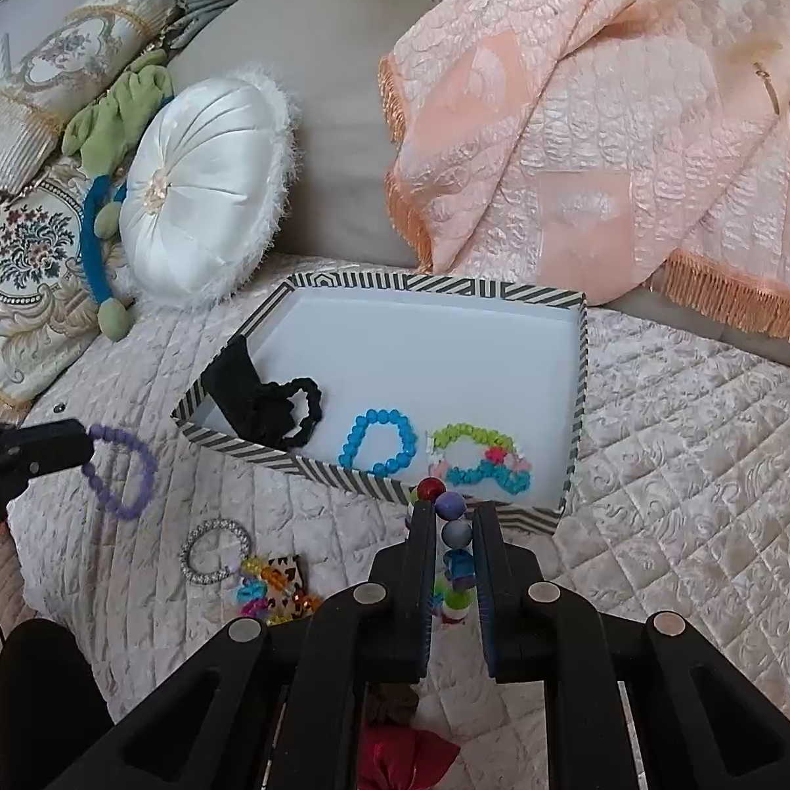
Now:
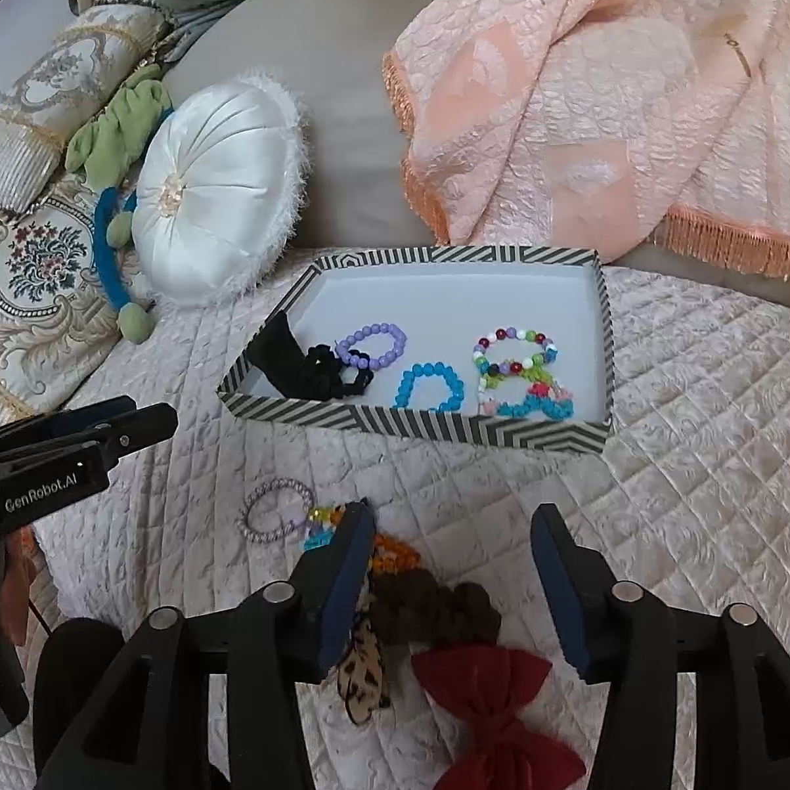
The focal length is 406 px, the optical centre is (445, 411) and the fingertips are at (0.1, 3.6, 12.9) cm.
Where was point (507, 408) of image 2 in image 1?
[458, 473]
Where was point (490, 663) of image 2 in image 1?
[395, 746]
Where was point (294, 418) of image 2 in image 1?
[242, 455]
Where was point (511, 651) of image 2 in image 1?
[419, 732]
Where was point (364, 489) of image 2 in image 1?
[300, 542]
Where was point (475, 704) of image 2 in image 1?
[378, 783]
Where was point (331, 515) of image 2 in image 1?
[263, 569]
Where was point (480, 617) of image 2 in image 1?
[393, 700]
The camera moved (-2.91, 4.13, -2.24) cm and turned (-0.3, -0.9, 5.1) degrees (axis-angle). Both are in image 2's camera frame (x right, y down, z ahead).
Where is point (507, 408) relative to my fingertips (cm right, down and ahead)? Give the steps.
Match in image 1: (458, 473)
Lens distortion: small
Corrected for the turn = (458, 473) rotated by (0.3, 0.9, -5.1) degrees = (470, 469)
Disparity in y = 469 - 408 = 61 px
Pixels from centre = 469 - 411 = 58 px
Depth = (focal length · move down - pixels from centre · move ahead) / disparity = (406 · 4.13 - 58 · (-2.24)) / 61 = (1676.78 - (-129.92)) / 61 = 1806.7 / 61 = 29.6 cm
Right of the camera = (x - centre x) · depth / focal length = (507 - 445) · 29.6 / 406 = 4.5 cm
Down from the camera = (y - centre y) · depth / focal length = (408 - 411) · 29.6 / 406 = -0.2 cm
From the fingertips = (right, down, depth) - fingertips = (4.5, -0.2, 29.6) - (0.1, 3.6, 12.9) = (4.4, -3.8, 16.7) cm
If I closed now, would that point be between the fingertips? no
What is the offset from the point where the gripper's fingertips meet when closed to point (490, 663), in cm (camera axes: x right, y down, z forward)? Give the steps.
Match in image 1: (395, 746)
Lens distortion: too large to triangulate
Depth ≈ 16.7 cm
Right of the camera ≈ 2.2 cm
Down from the camera ≈ 12.1 cm
From the fingertips = (right, down, depth) - fingertips = (2.2, 12.1, 16.7) - (0.1, 3.6, 12.9) = (2.1, 8.5, 3.8) cm
If I closed now, would that point be between the fingertips? no
